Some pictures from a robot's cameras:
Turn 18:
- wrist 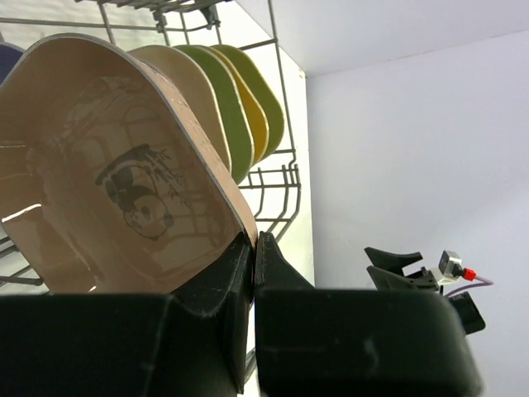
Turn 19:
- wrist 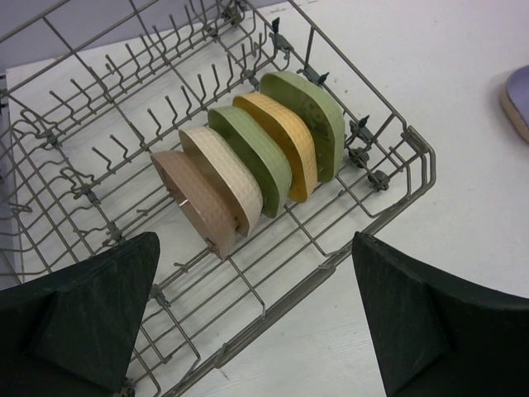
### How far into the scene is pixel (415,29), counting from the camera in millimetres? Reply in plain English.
The camera sees pixel (415,29) at a depth of 565 mm.

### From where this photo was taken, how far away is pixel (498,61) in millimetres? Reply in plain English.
Pixel (498,61) sits 548 mm from the camera.

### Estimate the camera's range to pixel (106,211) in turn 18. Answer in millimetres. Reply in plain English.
Relative to the camera, pixel (106,211) in turn 18 sits at a depth of 182 mm.

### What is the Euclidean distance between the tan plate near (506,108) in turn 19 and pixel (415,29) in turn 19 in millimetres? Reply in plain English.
Straight-line distance, the tan plate near (506,108) in turn 19 to pixel (415,29) in turn 19: 203 mm.

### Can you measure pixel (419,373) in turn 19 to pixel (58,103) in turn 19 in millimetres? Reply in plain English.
The 3D distance between pixel (419,373) in turn 19 and pixel (58,103) in turn 19 comes to 624 mm.

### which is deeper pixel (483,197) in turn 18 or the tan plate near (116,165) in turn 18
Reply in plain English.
Of pixel (483,197) in turn 18 and the tan plate near (116,165) in turn 18, the one farther from the camera is pixel (483,197) in turn 18.

